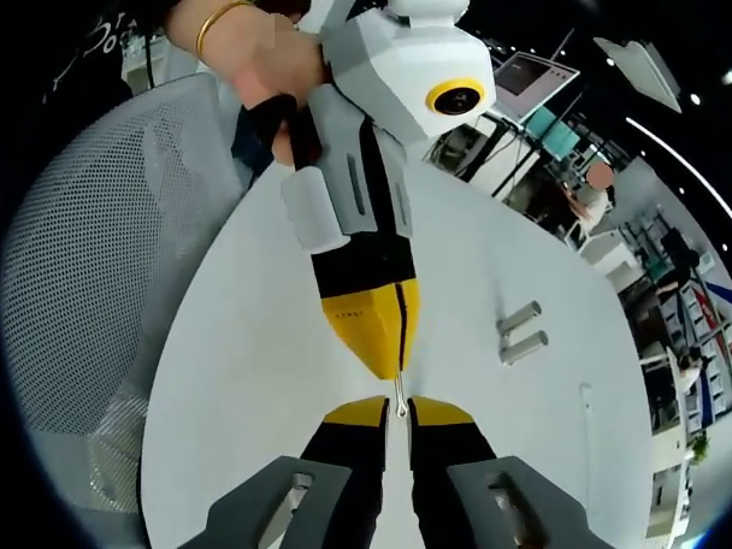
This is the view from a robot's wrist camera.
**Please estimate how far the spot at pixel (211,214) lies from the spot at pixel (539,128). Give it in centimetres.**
192.8

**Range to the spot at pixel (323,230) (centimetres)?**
8.4

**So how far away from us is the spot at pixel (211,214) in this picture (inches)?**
9.8

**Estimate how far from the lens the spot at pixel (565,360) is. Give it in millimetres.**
314

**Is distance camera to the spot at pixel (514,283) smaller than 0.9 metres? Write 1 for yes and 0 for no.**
1

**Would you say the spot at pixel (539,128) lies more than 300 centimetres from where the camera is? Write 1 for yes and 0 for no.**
0

